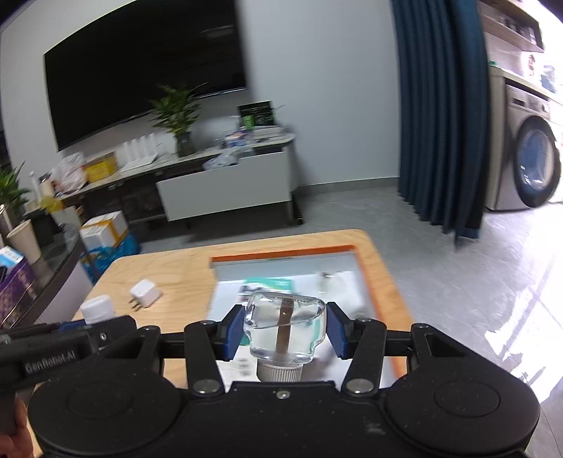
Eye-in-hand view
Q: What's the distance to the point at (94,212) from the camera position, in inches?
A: 48.7 in
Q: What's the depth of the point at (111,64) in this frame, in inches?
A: 40.1 in
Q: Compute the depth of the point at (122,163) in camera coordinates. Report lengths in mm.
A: 1394 mm
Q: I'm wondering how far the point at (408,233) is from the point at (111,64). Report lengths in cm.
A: 193.3 cm
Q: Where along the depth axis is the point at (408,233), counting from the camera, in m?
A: 1.189 m
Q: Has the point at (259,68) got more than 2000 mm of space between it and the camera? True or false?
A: false
